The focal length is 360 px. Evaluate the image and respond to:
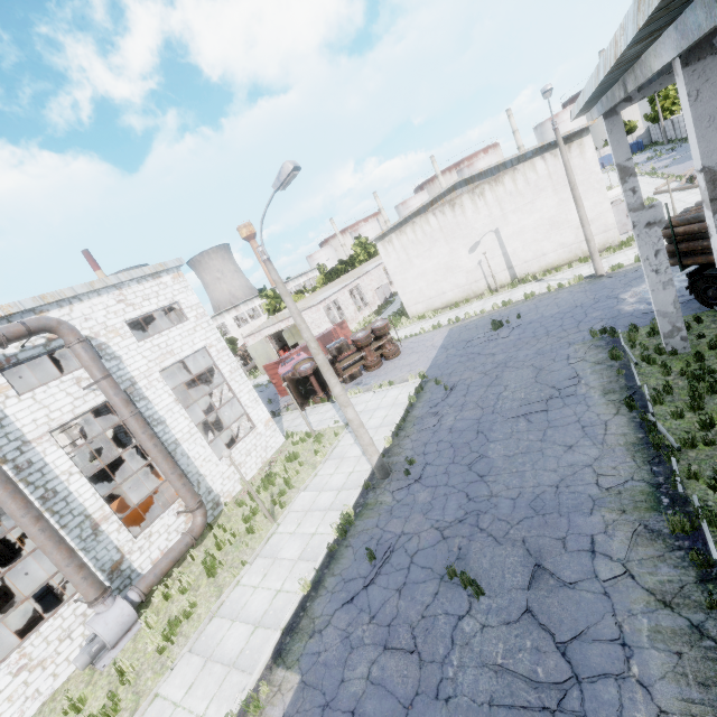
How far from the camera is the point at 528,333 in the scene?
18625mm

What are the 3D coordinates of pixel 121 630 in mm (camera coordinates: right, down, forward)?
(-7652, 8774, 11578)

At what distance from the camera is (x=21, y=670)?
10.6 metres

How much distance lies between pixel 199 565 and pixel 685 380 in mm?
17399

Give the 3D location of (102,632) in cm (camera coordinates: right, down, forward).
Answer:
(-798, 854, 1118)

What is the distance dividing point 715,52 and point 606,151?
329 ft

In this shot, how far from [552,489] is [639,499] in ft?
5.87

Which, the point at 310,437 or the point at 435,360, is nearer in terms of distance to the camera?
the point at 310,437

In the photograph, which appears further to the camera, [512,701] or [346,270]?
[346,270]

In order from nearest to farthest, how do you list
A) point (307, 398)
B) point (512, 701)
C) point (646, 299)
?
point (512, 701), point (646, 299), point (307, 398)

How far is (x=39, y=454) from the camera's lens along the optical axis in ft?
40.0

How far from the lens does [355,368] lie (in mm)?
25078

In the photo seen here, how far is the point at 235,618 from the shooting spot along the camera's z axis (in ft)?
33.7

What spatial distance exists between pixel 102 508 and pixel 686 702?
1625cm

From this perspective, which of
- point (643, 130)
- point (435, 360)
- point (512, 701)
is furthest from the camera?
point (643, 130)

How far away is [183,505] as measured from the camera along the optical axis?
15500 mm

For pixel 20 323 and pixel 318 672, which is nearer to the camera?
pixel 318 672

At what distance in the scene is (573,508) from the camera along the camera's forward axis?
27.8 feet

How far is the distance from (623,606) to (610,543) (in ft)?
4.20

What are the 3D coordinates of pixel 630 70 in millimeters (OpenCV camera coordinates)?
(4156, -4413, 5484)

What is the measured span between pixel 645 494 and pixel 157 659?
44.6ft

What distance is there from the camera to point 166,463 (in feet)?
46.6

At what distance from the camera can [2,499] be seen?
10406mm
